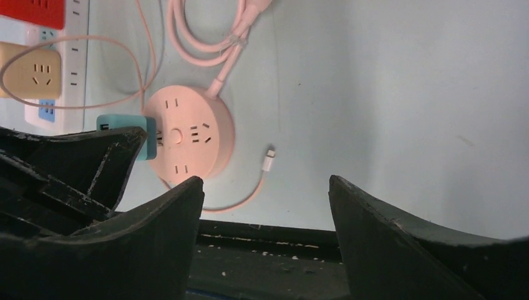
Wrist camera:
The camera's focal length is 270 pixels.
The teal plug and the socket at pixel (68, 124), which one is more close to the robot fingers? The teal plug.
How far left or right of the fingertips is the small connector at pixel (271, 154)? Right 0.4 cm.
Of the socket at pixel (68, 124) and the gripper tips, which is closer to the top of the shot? The socket at pixel (68, 124).
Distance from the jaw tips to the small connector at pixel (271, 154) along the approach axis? 8.0 cm.
